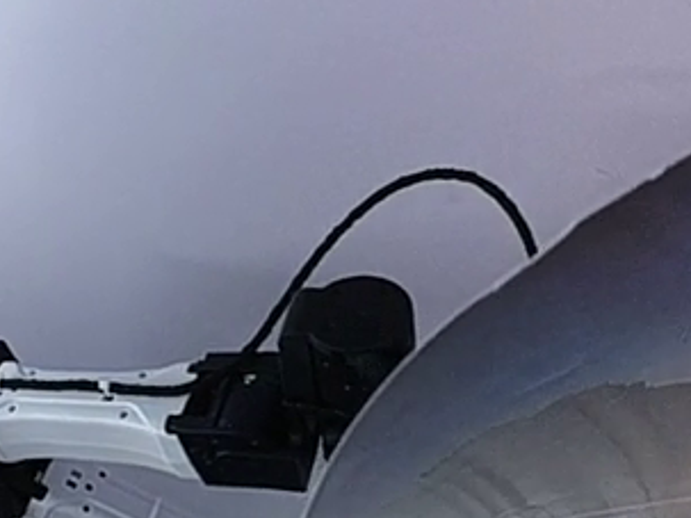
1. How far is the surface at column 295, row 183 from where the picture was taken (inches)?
The surface at column 295, row 183 sits about 27 inches away.
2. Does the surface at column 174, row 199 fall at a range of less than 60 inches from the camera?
yes
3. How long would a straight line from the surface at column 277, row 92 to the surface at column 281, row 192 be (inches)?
It comes to 4 inches.
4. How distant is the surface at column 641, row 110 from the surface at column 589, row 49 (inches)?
Around 3 inches.
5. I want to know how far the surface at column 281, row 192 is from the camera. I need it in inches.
The depth is 27 inches.
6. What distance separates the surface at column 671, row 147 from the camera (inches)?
Looks like 26 inches.
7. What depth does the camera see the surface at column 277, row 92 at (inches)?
Depth: 25 inches.
